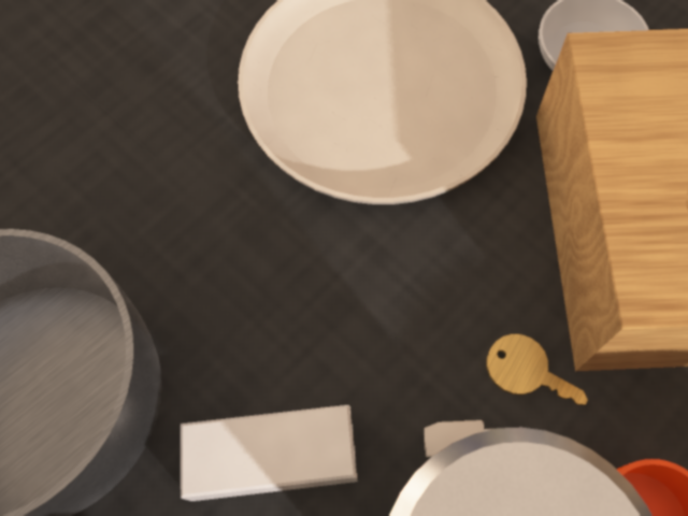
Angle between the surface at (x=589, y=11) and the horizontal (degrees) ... 57
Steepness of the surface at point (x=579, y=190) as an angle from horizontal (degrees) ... 90
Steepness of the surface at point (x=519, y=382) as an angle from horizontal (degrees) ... 0
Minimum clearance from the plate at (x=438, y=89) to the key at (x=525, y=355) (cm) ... 6.9
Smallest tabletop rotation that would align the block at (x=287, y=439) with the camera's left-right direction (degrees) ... 5
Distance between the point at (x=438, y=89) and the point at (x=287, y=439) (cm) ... 18.2
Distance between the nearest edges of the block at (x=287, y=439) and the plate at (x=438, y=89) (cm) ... 9.0
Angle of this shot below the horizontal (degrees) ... 67
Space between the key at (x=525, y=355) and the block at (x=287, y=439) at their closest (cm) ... 6.0
